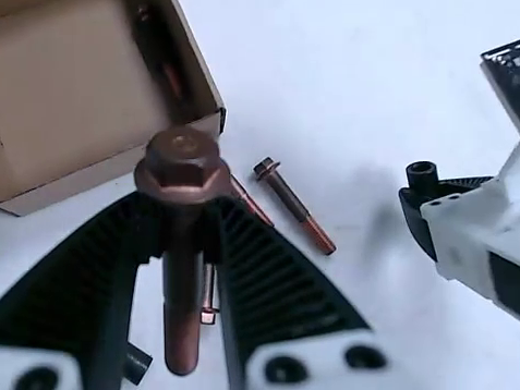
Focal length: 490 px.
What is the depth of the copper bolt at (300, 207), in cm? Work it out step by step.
Physical span ≈ 7.3 cm
Edges: (260, 162), (335, 246)
Apparent span = √((335 − 260)² + (246 − 162)²) = 113 px
Distance from the camera = focal length × physical span ÷ apparent span = 490 × 7.3 ÷ 113 = 31.7 cm
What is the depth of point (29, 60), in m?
0.370
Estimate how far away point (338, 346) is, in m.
0.078
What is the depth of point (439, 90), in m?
0.364
